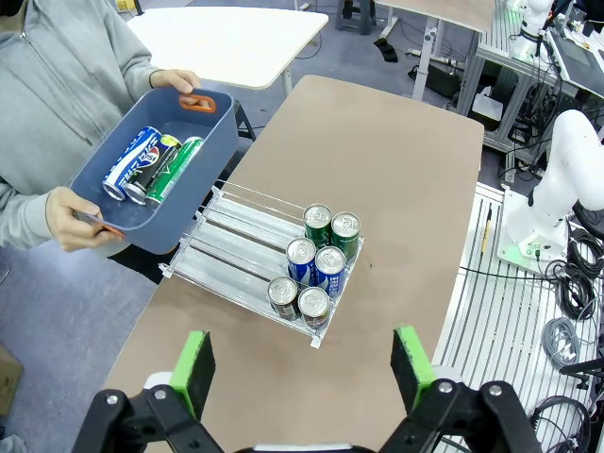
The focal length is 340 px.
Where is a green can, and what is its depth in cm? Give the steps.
Location: (344, 224)
Opposite edges: (331, 238), (358, 238)
Size in pixels = 358 - 331 = 27 px
Physical size ~ 4.7 cm
Depth = focal length * physical size / size in pixels = 340 * 4.7 / 27 = 59.2 cm
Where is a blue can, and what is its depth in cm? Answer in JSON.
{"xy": [116, 179], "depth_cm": 54.2}
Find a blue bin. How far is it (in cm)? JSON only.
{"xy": [156, 230], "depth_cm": 49.8}
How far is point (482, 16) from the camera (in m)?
1.267
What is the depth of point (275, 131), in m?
0.913
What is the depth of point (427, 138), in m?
0.879
